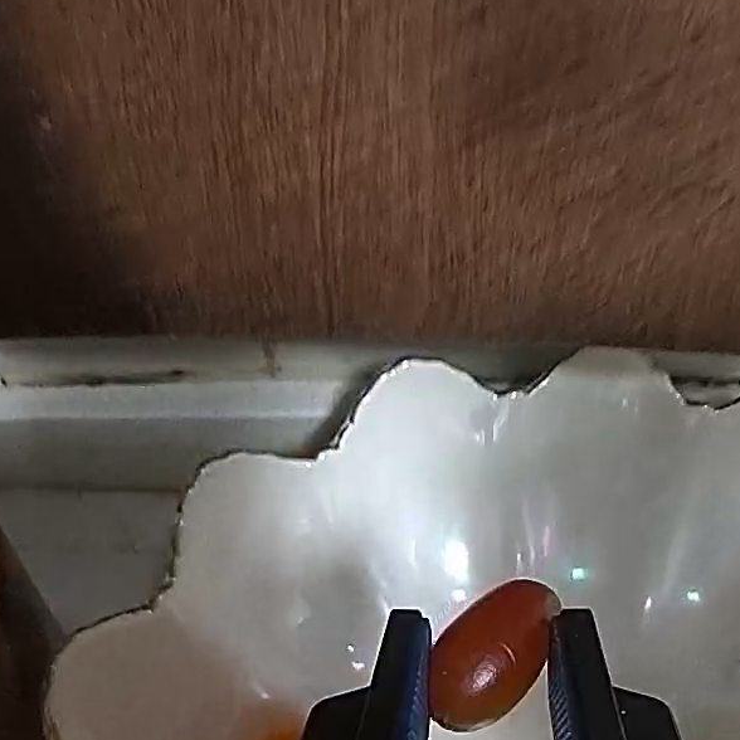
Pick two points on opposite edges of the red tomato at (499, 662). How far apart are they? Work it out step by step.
Actual size ~ 1.7 cm
Edge pixels: (456, 619), (529, 692)
Size in the image = sqrt((529 - 456)**2 + (692 - 619)**2) = 103 px
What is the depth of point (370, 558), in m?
0.220
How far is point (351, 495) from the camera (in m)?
0.215
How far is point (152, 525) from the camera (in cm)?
26.2
